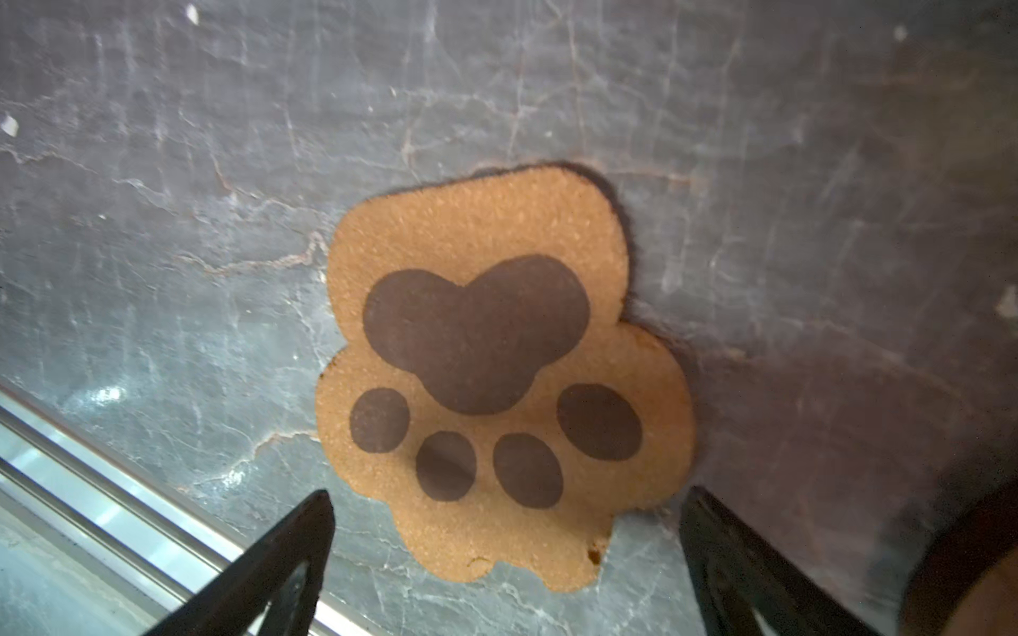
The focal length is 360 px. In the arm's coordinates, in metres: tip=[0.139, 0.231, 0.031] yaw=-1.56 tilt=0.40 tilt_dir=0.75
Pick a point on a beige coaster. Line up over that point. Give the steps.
Beige coaster: at (503, 409)
Where the gripper would land: (514, 470)
Error right in the picture ≈ -0.003 m
Error up in the picture ≈ 0.019 m
Picture right, in the arm's axes = (cos(yaw), sin(yaw)) = (cos(-1.56), sin(-1.56)) = (0.011, -1.000)
Picture up, in the arm's axes = (-sin(yaw), cos(yaw)) = (1.000, 0.011)
Move = error right * picture right + error up * picture up = -0.003 * (0.011, -1.000) + 0.019 * (1.000, 0.011) = (0.019, 0.003) m
Target = tip + move = (0.139, 0.231) + (0.019, 0.003) = (0.158, 0.234) m
Distance to move = sqrt(0.019^2 + 0.003^2) = 0.019 m
Already lined up (within 0.02 m)? 0.019 < 0.02, so yes
